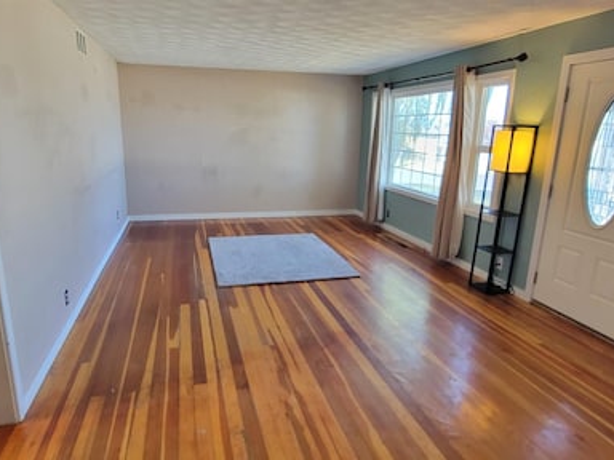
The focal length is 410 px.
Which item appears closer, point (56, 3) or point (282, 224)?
point (56, 3)

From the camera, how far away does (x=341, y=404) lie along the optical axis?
7.38ft

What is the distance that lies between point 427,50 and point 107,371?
13.7 feet

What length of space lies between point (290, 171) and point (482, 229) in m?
3.36

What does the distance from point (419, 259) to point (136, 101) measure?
14.5 feet

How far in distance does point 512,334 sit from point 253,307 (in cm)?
197

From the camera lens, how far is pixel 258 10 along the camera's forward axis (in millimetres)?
2859

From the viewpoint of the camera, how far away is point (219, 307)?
338 cm

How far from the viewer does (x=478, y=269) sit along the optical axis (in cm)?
431

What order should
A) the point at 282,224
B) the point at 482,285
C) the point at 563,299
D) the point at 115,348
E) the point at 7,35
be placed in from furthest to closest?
1. the point at 282,224
2. the point at 482,285
3. the point at 563,299
4. the point at 115,348
5. the point at 7,35

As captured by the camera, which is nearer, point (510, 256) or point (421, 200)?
point (510, 256)

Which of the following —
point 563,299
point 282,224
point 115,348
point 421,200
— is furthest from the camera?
point 282,224

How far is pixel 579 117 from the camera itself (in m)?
3.17

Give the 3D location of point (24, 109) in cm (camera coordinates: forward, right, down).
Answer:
(215, -154, -66)

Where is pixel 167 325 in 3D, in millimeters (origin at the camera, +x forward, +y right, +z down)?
(3044, -1063, 716)

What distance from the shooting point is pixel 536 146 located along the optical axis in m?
3.57

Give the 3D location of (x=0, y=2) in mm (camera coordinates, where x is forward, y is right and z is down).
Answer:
(1907, -1487, -1104)

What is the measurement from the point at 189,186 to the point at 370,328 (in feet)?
13.8

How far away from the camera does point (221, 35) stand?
367cm

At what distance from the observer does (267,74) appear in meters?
6.21

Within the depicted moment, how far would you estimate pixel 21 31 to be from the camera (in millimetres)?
2150

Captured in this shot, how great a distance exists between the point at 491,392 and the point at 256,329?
156 cm

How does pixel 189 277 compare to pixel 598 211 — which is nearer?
pixel 598 211
